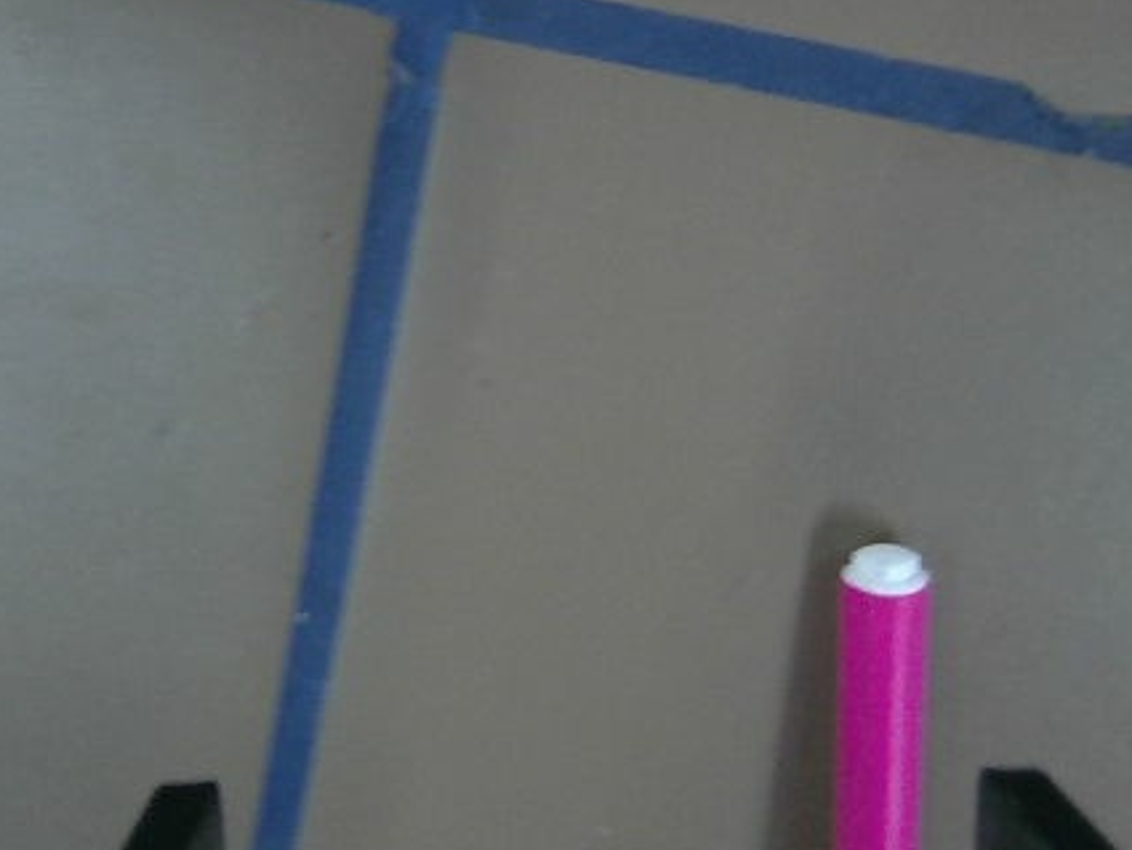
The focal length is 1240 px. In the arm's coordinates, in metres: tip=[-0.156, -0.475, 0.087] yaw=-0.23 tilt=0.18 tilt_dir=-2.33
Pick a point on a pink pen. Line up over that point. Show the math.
Pink pen: at (882, 595)
Going straight down, the gripper lands at: (601, 535)
Error right in the image ≈ 0.052 m
Error up in the image ≈ -0.005 m
Image right, in the arm's axes = (cos(yaw), sin(yaw)) = (cos(-0.23), sin(-0.23)) = (0.974, -0.228)
Image up, in the arm's axes = (-sin(yaw), cos(yaw)) = (0.228, 0.974)
Move = error right × image right + error up × image up = 0.052 × (0.974, -0.228) + (-0.005) × (0.228, 0.974) = (0.050, -0.017) m
New position = tip + move = (-0.156, -0.475) + (0.050, -0.017) = (-0.106, -0.492) m
Length of the move = √(0.050² + (-0.017)²) = 0.053 m
Already lined up (within 0.02 m)? 0.053 ≥ 0.02, so no
